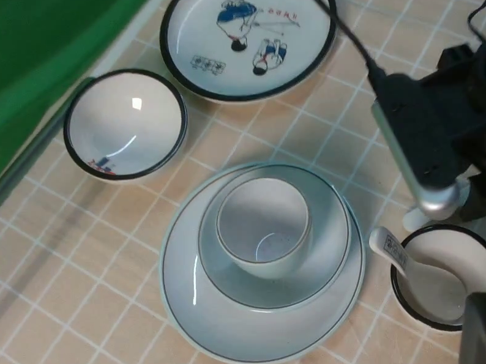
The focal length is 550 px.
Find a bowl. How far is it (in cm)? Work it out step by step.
Pixel: (125, 118)
Edge pixels: (82, 169), (169, 82)
Size in the image = √((169 - 82)² + (169 - 82)²) = 123 px
Real size ≈ 11.3 cm
Depth = focal length · real size / size in the image = 550 · 11.3 / 123 = 50.5 cm
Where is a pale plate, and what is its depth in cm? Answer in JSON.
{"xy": [248, 32], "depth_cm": 59.9}
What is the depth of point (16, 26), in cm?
52.6
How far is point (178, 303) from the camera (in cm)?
47.1
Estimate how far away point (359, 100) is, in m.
0.553
